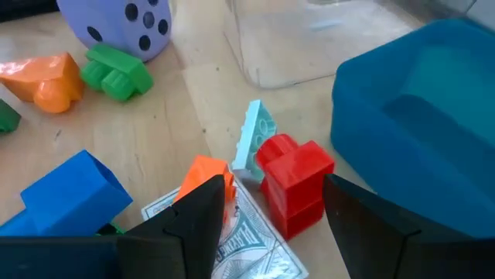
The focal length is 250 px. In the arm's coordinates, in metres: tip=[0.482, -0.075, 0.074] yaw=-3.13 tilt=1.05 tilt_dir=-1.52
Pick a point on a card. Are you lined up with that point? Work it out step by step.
Card: pixel (232, 236)
Spot straight below the gripper: (273, 229)
Offset right in the picture: about -0.025 m
Offset up in the picture: about -0.004 m
Picture right, in the arm's axes = (cos(yaw), sin(yaw)) = (cos(-3.13), sin(-3.13)) = (-1.000, -0.012)
Picture up, in the arm's axes = (-sin(yaw), cos(yaw)) = (0.012, -1.000)
Move = offset right * picture right + offset up * picture up = -0.025 * (-1.000, -0.012) + (-0.004) * (0.012, -1.000) = (0.025, 0.004) m
Target = tip + move = (0.482, -0.075) + (0.025, 0.004) = (0.507, -0.071) m
Distance to move = sqrt(0.025^2 + 0.004^2) = 0.025 m
Lined up (within 0.02 m)? 0.025 >= 0.02, so no
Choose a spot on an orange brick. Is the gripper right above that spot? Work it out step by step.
Orange brick: pixel (203, 167)
Spot straight below the gripper: (273, 229)
Offset right in the picture: about -0.038 m
Offset up in the picture: about 0.023 m
Picture right, in the arm's axes = (cos(yaw), sin(yaw)) = (cos(-3.13), sin(-3.13)) = (-1.000, -0.012)
Picture up, in the arm's axes = (-sin(yaw), cos(yaw)) = (0.012, -1.000)
Move = offset right * picture right + offset up * picture up = -0.038 * (-1.000, -0.012) + 0.023 * (0.012, -1.000) = (0.038, -0.023) m
Target = tip + move = (0.482, -0.075) + (0.038, -0.023) = (0.520, -0.098) m
Distance to move = sqrt(0.038^2 + (-0.023)^2) = 0.044 m
Lined up (within 0.02 m)? 0.044 >= 0.02, so no
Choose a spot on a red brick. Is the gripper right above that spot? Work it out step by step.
Red brick: pixel (294, 184)
Spot straight below the gripper: (273, 229)
Offset right in the picture: about 0.010 m
Offset up in the picture: about 0.005 m
Picture right, in the arm's axes = (cos(yaw), sin(yaw)) = (cos(-3.13), sin(-3.13)) = (-1.000, -0.012)
Picture up, in the arm's axes = (-sin(yaw), cos(yaw)) = (0.012, -1.000)
Move = offset right * picture right + offset up * picture up = 0.010 * (-1.000, -0.012) + 0.005 * (0.012, -1.000) = (-0.010, -0.005) m
Target = tip + move = (0.482, -0.075) + (-0.010, -0.005) = (0.472, -0.080) m
Distance to move = sqrt((-0.010)^2 + (-0.005)^2) = 0.011 m
Lined up (within 0.02 m)? 0.011 < 0.02, so yes
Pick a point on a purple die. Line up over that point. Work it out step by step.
Purple die: pixel (126, 23)
Spot straight below the gripper: (273, 229)
Offset right in the picture: about -0.130 m
Offset up in the picture: about 0.185 m
Picture right, in the arm's axes = (cos(yaw), sin(yaw)) = (cos(-3.13), sin(-3.13)) = (-1.000, -0.012)
Picture up, in the arm's axes = (-sin(yaw), cos(yaw)) = (0.012, -1.000)
Move = offset right * picture right + offset up * picture up = -0.130 * (-1.000, -0.012) + 0.185 * (0.012, -1.000) = (0.132, -0.183) m
Target = tip + move = (0.482, -0.075) + (0.132, -0.183) = (0.614, -0.258) m
Distance to move = sqrt(0.132^2 + (-0.183)^2) = 0.226 m
Lined up before the move (within 0.02 m)? 0.226 >= 0.02, so no
